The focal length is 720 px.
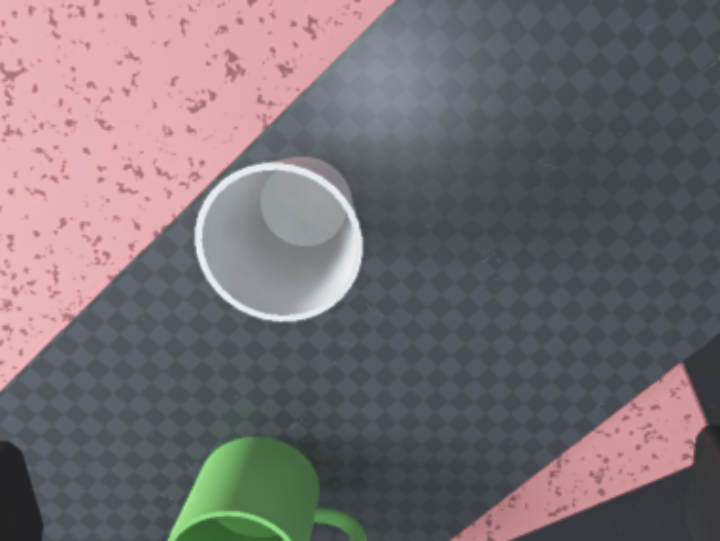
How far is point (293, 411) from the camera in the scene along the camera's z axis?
490 mm

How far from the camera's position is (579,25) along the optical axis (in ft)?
1.291

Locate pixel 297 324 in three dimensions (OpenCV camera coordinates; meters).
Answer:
(-0.038, 0.034, 0.468)

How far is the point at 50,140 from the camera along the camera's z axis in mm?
444

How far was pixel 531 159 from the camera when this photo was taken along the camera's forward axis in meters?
0.421

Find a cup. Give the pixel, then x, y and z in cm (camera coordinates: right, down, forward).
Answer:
[280,239], at (-4.6, -1.9, 44.5)

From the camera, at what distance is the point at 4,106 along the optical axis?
0.440 metres

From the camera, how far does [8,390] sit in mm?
500

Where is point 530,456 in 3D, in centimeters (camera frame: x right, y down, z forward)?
(11.7, 12.8, 48.8)

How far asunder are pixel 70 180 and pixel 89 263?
0.052 meters

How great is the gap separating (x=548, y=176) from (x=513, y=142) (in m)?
0.030

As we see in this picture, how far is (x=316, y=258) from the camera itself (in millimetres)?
428

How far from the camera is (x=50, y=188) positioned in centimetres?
45.4
